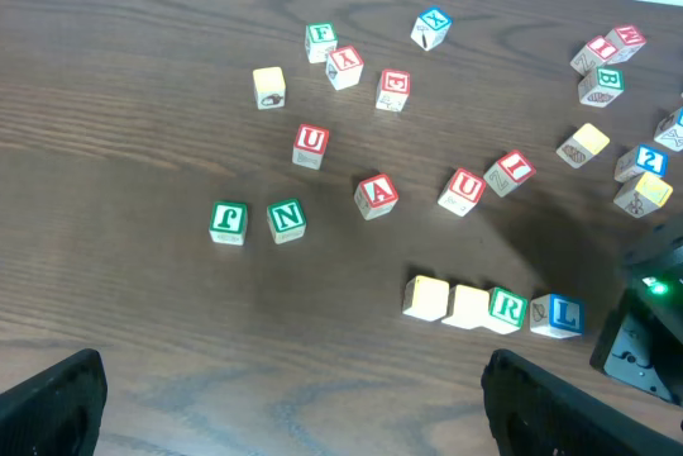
From the camera's view, does putting your hand on the right side of the green-lettered cube @ (x=230, y=214) and pushing move the green-lettered cube @ (x=230, y=214) toward the green cube @ (x=509, y=304)?
A. yes B. no
B
Would nudging the green-lettered cube @ (x=230, y=214) a little to the right in the camera's view make the gap between the green-lettered cube @ (x=230, y=214) and the gripper larger or smaller?
A. smaller B. larger
A
Pulling a blind down over this picture from the top, which disappears first: the green-lettered cube @ (x=230, y=214) or the green cube @ (x=509, y=304)?
A. the green-lettered cube B. the green cube
A
